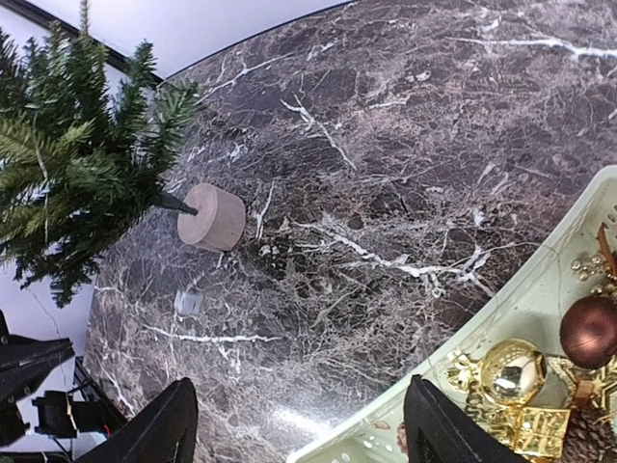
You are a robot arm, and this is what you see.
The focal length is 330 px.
Compute the depth of point column 86, row 444 in camera coordinates.
Maybe 528mm.
What distance separates point column 125, row 40 from the camera?
Roughly 604mm.
Point column 564, row 341 is how far from the camera?
It's about 156mm away.
Which is farther away in this picture, point column 262, row 20 or point column 350, row 72?
Point column 262, row 20 is further.
Say how far point column 100, row 118 is from point column 86, row 444.
That's roughly 723mm.
For this image, determine the depth of point column 392, row 243.
Somewhere near 283mm.
Point column 100, row 118 — depth?
I'd say 217mm.
